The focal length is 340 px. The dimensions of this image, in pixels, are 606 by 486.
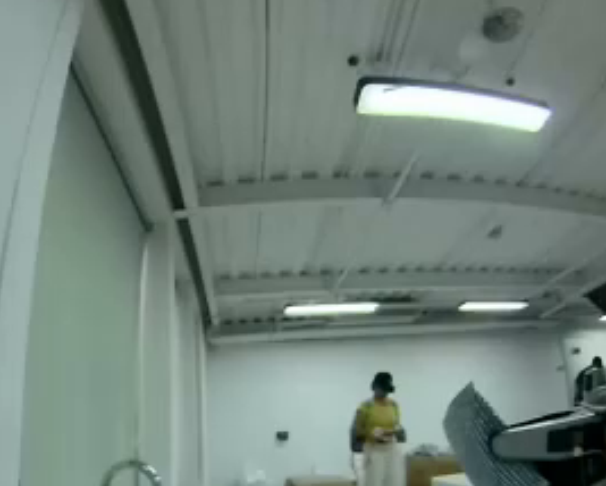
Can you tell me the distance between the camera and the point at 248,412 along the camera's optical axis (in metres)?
3.738

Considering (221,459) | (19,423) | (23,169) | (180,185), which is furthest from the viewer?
(221,459)

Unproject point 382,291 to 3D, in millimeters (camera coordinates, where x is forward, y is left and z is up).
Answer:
(4298, -929, -535)

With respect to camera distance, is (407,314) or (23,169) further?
(407,314)

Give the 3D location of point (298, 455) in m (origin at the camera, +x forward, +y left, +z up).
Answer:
(3.635, -0.112, -2.388)

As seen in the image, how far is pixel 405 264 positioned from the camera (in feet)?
13.744

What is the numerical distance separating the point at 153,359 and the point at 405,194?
2223mm

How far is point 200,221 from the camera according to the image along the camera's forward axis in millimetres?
2709

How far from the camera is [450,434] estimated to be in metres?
0.374

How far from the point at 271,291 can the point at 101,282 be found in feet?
8.671

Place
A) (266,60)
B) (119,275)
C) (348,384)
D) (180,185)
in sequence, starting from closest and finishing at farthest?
(119,275), (266,60), (180,185), (348,384)

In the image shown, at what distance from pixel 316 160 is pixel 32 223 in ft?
7.624

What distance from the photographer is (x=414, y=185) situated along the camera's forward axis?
9.765 ft

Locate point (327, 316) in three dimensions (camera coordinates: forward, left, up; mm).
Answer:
(4423, -328, -884)

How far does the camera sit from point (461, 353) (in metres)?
4.861

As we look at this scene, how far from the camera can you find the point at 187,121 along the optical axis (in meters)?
2.127

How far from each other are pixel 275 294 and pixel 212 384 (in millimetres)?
1323

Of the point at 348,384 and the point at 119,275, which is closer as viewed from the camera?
the point at 119,275

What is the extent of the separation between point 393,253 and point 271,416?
225.4 centimetres

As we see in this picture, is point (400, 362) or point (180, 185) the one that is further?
point (400, 362)

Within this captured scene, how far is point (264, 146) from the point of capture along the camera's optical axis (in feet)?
8.161

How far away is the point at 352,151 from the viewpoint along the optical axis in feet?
8.860

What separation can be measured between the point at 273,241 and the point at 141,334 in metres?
1.733
